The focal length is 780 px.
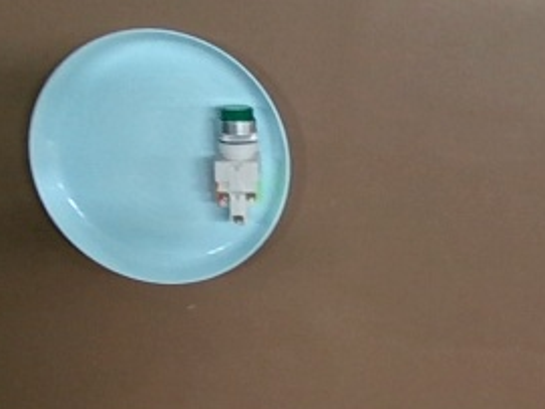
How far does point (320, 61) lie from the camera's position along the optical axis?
0.558 m

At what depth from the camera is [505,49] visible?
54.3 cm

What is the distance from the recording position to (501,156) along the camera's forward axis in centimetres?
56.5

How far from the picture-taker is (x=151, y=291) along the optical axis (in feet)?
2.040

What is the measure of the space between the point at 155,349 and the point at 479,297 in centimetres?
26.4

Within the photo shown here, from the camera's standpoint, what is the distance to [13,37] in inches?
22.61

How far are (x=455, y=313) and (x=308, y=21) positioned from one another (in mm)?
248

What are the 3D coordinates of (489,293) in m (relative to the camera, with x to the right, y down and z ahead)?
(0.171, 0.069, 0.596)

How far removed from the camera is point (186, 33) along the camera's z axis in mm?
561

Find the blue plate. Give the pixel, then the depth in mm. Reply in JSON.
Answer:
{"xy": [113, 162], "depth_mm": 591}

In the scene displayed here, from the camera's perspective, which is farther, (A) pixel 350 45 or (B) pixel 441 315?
(B) pixel 441 315

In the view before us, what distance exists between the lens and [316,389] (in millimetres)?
634

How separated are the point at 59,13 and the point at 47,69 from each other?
0.040 metres

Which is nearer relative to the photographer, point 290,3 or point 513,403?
point 290,3

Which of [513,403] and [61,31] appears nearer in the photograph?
[61,31]

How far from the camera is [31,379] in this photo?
0.655m

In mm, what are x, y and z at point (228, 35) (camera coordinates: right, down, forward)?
(-29, -116, 559)

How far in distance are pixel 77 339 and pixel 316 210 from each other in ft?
0.732
